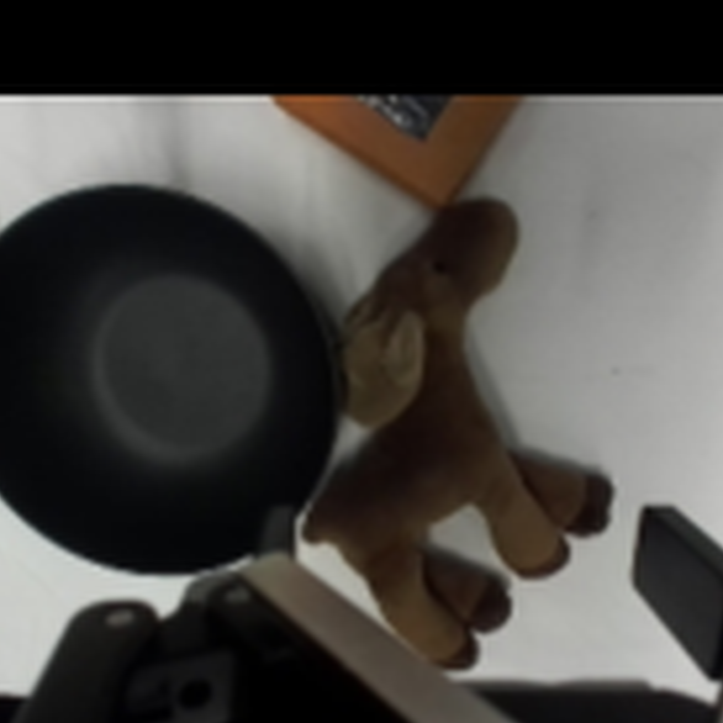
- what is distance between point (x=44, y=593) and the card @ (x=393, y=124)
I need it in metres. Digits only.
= 0.319
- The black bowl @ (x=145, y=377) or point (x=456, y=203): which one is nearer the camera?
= point (x=456, y=203)
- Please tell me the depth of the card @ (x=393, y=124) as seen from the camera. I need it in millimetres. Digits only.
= 269
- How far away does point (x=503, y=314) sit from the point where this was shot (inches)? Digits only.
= 12.7
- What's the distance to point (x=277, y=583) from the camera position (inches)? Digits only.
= 3.9
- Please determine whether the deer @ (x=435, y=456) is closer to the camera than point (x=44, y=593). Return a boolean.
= True
